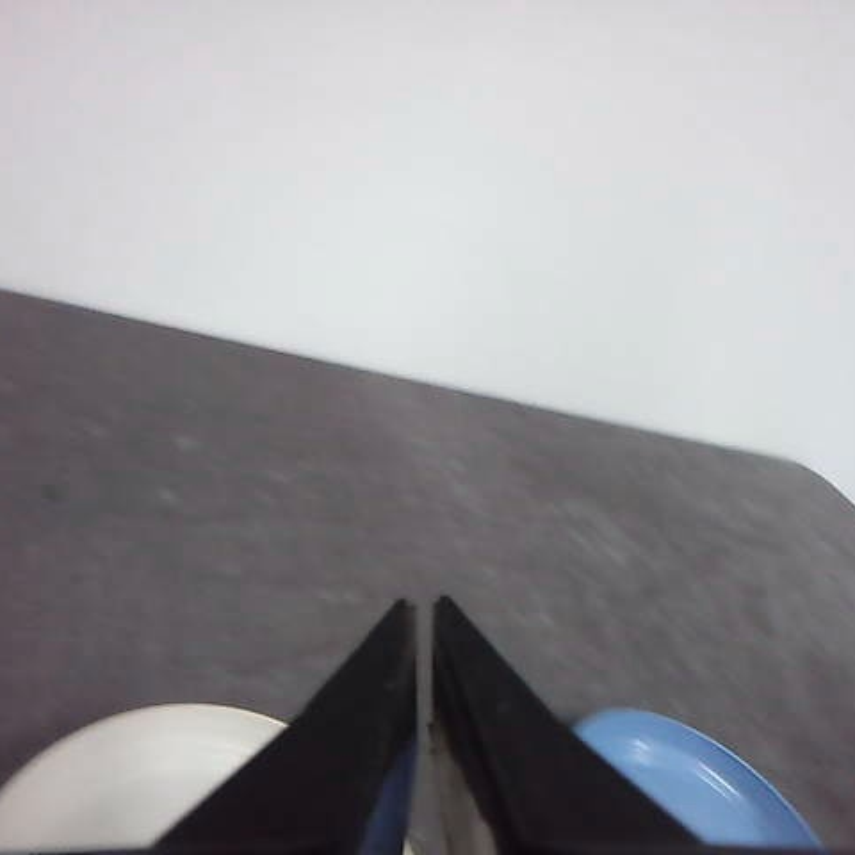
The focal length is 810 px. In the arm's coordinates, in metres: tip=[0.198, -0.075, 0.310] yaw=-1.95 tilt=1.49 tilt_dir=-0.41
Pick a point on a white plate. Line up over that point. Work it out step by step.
White plate: at (129, 784)
Going straight down, the gripper lands: below the image
Offset right in the image ≈ -0.046 m
Offset up in the image ≈ 0.185 m
Image right, in the arm's axes = (cos(yaw), sin(yaw)) = (cos(-1.95), sin(-1.95)) = (-0.370, -0.929)
Image up, in the arm's axes = (-sin(yaw), cos(yaw)) = (0.929, -0.370)
Move = offset right × image right + offset up × image up = -0.046 × (-0.370, -0.929) + 0.185 × (0.929, -0.370) = (0.189, -0.026) m
Target = tip + move = (0.198, -0.075) + (0.189, -0.026) = (0.387, -0.101) m
Length of the move = √(0.189² + (-0.026)²) = 0.191 m
Lined up before moving (within 0.02 m)? 0.191 ≥ 0.02, so no
